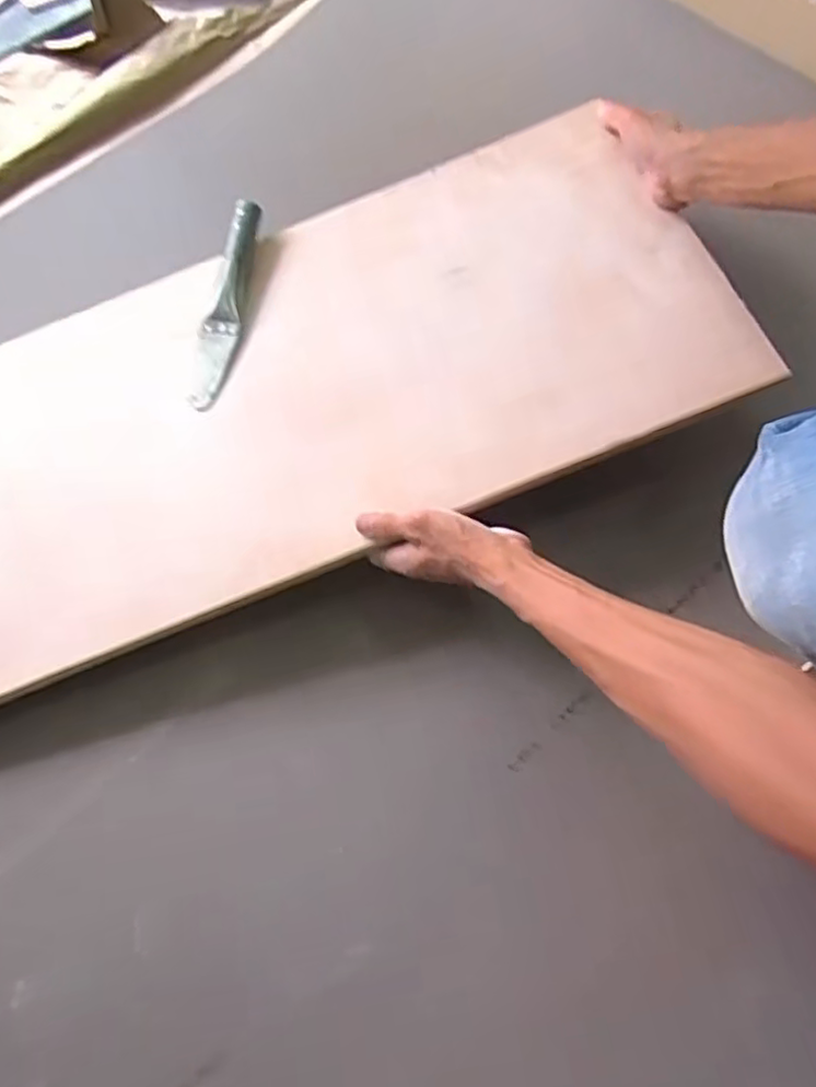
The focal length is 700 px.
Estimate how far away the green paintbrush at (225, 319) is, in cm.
64.4
